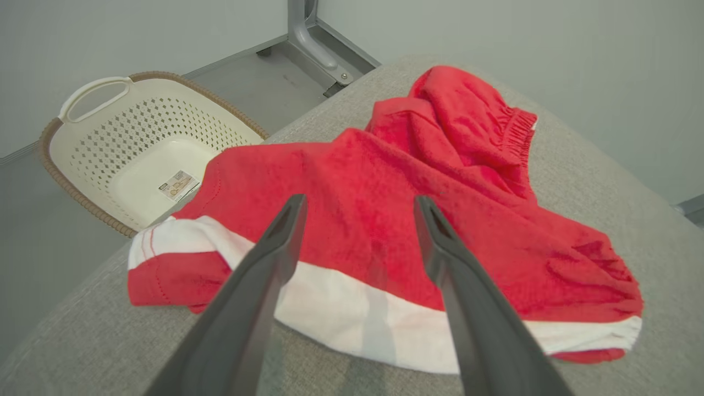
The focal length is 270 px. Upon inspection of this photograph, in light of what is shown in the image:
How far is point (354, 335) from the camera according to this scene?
12.5 centimetres

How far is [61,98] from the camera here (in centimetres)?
39.9

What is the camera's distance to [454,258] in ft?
0.255

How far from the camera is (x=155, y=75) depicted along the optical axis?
0.443 metres

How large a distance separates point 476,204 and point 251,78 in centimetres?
75.4

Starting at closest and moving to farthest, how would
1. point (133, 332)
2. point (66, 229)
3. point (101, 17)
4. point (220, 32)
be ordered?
1. point (133, 332)
2. point (101, 17)
3. point (66, 229)
4. point (220, 32)

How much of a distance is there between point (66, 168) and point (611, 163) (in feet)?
2.289

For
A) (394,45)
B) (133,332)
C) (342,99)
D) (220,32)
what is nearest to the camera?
(133,332)

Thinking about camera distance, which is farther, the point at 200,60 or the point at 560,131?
the point at 200,60

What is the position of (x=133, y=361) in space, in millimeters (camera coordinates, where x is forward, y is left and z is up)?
(125, 110, -87)

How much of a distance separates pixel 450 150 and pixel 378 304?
0.302 ft

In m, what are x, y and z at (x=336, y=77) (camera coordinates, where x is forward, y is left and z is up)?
(0.728, 0.051, 0.298)

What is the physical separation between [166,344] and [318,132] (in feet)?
0.577

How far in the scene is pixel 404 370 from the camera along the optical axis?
5.45 inches

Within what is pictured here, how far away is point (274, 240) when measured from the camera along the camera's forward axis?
0.265 ft

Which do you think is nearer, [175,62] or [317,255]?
[317,255]

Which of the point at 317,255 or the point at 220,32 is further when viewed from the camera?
the point at 220,32

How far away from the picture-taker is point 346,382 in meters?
0.131

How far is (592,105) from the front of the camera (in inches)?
19.66

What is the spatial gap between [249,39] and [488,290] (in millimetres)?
728

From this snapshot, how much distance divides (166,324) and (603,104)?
699 millimetres

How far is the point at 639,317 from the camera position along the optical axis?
14.2 cm

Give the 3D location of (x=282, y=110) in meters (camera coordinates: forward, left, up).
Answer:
(0.711, 0.195, 0.204)
